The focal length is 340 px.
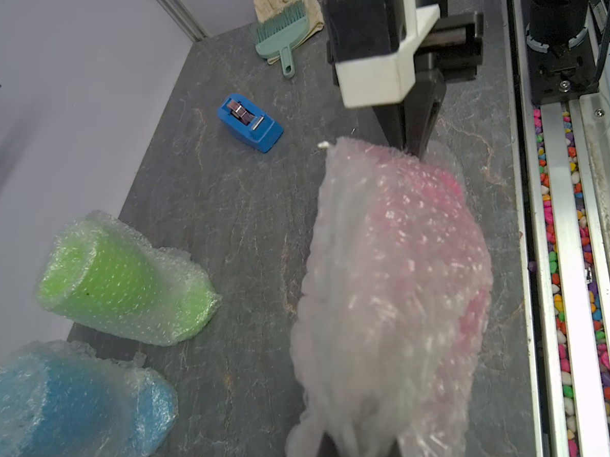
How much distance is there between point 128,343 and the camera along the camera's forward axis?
0.57 meters

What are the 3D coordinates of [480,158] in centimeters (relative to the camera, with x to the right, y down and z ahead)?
(21.4, -8.0, 39.2)

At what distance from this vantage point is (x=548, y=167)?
1.154 feet

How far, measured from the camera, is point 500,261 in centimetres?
34.0

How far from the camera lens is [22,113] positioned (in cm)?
64.5

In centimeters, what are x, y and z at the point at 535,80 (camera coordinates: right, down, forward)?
(28.5, -17.1, 38.5)

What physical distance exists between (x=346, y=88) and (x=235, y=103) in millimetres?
476

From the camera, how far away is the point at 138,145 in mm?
803

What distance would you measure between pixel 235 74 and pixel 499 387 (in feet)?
2.28

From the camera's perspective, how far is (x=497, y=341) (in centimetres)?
31.5

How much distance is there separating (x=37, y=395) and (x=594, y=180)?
596 mm

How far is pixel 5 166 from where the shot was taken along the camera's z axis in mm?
626

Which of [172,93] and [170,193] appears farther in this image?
[172,93]

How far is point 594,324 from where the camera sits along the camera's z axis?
28.3 centimetres

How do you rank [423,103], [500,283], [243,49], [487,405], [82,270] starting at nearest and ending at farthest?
[423,103]
[487,405]
[500,283]
[82,270]
[243,49]

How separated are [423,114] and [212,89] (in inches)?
25.12

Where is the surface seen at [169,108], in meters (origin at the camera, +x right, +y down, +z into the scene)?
(-0.294, -0.251, 0.807)

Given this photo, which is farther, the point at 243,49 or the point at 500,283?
the point at 243,49

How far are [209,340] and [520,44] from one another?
564 millimetres

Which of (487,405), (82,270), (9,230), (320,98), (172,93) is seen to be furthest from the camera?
(172,93)

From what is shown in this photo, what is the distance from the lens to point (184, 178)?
0.67m

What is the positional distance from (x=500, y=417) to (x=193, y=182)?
0.57m

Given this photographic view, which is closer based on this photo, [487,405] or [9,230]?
[487,405]
